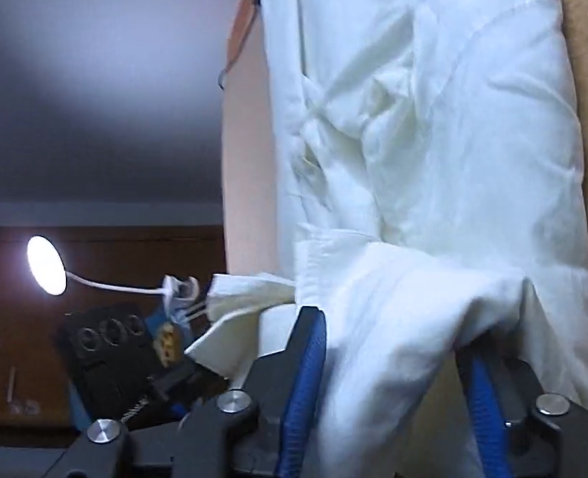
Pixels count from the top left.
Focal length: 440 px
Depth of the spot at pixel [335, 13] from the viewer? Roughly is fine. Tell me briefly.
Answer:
Close to 24 cm.
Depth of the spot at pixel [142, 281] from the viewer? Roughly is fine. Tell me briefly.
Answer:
Close to 163 cm.
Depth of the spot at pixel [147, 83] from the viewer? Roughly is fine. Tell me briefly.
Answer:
Close to 87 cm.
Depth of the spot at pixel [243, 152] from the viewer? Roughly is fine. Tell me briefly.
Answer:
Close to 54 cm.
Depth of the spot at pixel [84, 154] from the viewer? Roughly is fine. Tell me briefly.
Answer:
Close to 122 cm.
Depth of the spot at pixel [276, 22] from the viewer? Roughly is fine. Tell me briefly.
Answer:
Close to 33 cm.
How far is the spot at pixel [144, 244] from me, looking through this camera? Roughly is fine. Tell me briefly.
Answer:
About 172 cm.
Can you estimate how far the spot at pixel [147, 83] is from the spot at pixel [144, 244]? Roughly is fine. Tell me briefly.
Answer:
They're about 96 cm apart.
